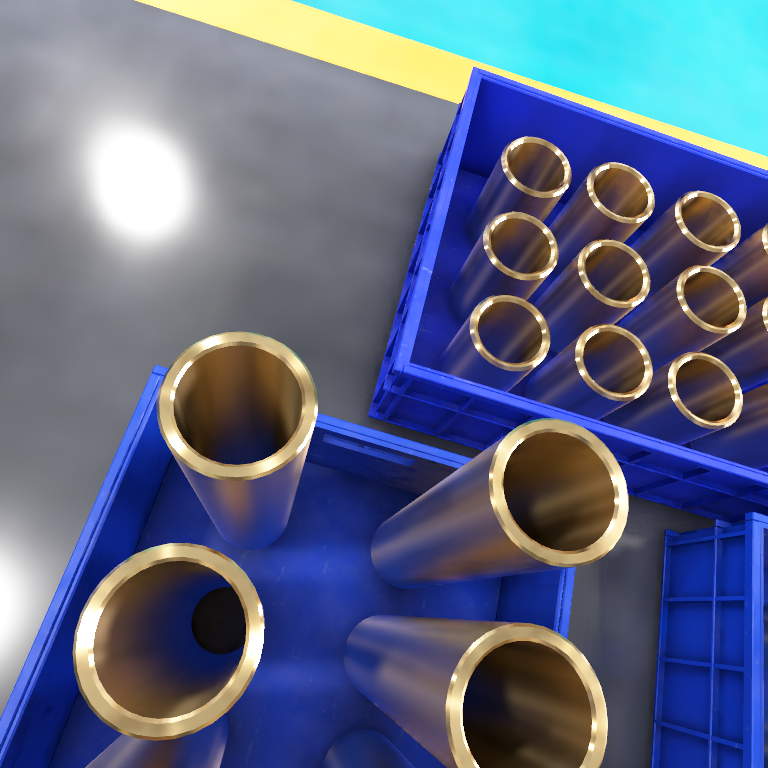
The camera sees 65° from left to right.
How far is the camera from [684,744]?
612 millimetres

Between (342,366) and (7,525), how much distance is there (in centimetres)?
39.2

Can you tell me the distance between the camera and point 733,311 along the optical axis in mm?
712

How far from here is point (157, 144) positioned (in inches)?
31.43

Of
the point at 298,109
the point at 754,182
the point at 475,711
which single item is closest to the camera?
the point at 475,711

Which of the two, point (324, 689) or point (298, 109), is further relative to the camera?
point (298, 109)

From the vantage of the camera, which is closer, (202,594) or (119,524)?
(119,524)

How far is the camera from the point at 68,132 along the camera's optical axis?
0.78 meters

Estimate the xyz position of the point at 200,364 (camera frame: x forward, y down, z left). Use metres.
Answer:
(0.317, -0.010, 0.097)

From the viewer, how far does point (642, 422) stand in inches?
27.42

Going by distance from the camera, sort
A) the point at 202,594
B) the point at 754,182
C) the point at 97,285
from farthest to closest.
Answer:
the point at 754,182
the point at 97,285
the point at 202,594

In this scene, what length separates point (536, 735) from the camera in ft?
1.07

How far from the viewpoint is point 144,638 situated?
0.37 meters

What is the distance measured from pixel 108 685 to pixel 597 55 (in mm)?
1135

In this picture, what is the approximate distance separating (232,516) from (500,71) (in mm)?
863

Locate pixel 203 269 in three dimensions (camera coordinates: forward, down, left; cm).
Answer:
(74.8, -14.3, 22.5)

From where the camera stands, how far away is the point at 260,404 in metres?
0.40

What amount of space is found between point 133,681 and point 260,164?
0.69 metres

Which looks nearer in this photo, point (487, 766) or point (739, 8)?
point (487, 766)

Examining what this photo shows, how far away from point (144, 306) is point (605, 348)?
1.788 ft

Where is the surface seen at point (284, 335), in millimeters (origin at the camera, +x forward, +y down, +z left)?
(737, -60, 122)

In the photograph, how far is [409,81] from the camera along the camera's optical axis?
920 mm

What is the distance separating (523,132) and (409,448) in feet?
1.58
